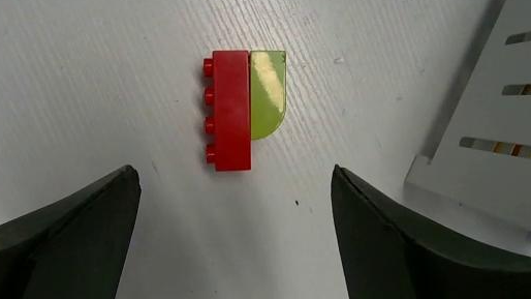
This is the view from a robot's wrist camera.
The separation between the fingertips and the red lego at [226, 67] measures 8.0cm.
